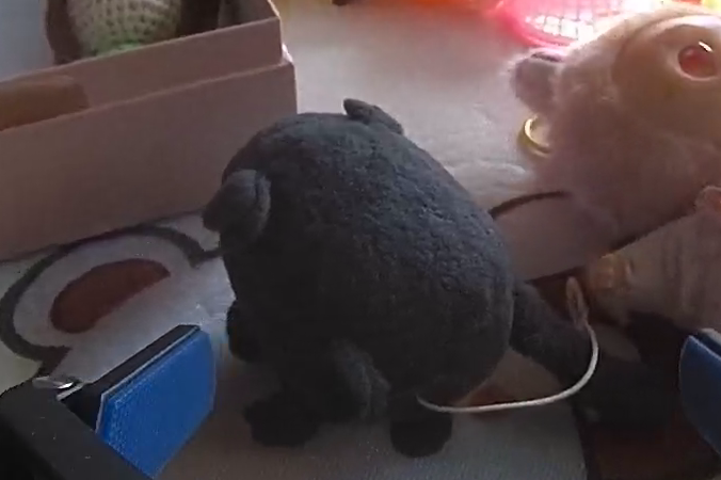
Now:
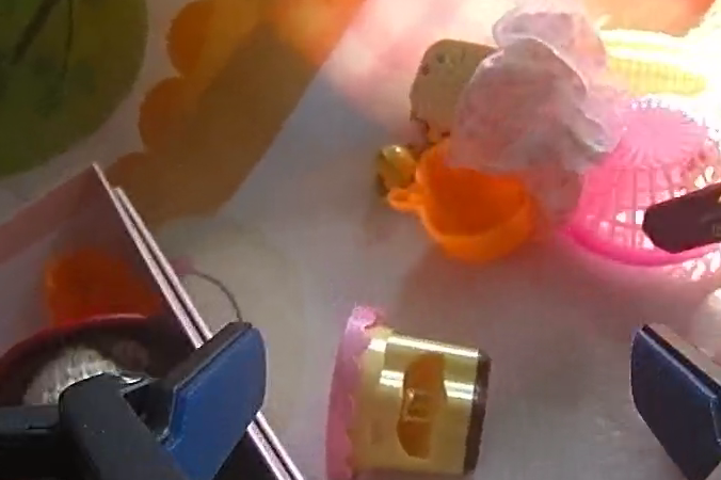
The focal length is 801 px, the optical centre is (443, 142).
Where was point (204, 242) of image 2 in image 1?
out of view
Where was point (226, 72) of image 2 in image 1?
out of view
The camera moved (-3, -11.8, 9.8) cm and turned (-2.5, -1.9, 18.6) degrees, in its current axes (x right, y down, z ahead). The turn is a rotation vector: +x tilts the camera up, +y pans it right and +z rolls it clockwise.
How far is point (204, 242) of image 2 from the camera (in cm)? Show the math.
Same point in image 1: out of view, so can't triangulate
Estimated depth ≈ 34.3 cm
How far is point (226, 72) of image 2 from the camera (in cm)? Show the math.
Same point in image 1: out of view, so can't triangulate
Estimated depth ≈ 37.7 cm
